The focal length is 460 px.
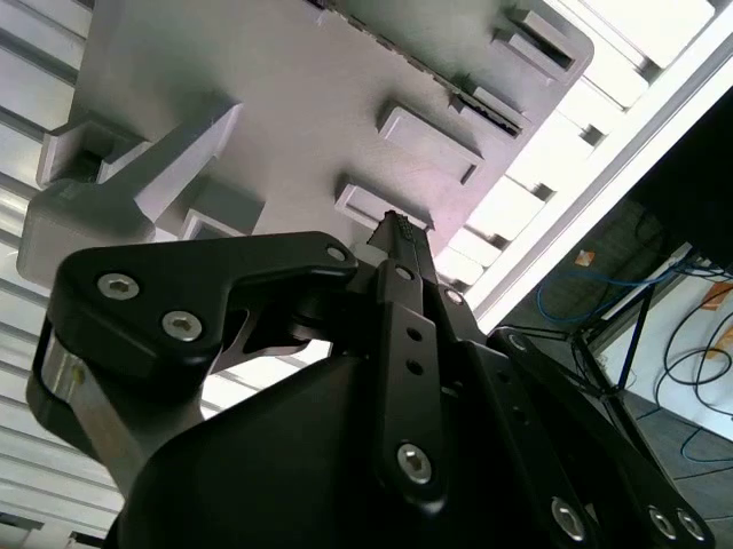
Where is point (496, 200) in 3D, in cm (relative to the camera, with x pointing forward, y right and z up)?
(27.0, 7.8, 4.2)

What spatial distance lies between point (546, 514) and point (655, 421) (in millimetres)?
1959

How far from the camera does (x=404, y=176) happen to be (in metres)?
0.255

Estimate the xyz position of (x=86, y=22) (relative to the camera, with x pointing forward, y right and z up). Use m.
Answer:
(0.219, -0.136, 0.122)

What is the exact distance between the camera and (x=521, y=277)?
0.302 metres

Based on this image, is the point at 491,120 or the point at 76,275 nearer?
the point at 76,275

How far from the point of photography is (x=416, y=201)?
0.263 metres

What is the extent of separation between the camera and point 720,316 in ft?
4.002

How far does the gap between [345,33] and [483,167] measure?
0.331 ft

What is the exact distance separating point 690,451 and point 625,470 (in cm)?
216.8

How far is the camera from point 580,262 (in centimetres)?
129.0

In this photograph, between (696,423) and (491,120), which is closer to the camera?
(491,120)

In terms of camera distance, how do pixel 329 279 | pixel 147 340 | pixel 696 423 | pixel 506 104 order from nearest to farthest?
pixel 147 340 → pixel 329 279 → pixel 506 104 → pixel 696 423

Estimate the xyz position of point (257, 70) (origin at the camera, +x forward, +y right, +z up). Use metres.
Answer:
(0.225, -0.054, 0.100)

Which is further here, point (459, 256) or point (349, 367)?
point (459, 256)

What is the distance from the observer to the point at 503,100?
0.233 meters

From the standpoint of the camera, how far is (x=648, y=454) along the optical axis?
968mm

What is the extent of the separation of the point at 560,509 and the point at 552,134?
0.736ft

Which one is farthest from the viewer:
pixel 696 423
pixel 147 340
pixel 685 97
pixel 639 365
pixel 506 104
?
pixel 696 423

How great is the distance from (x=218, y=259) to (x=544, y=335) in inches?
50.76

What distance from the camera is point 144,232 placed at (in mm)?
126

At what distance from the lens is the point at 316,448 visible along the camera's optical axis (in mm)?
69
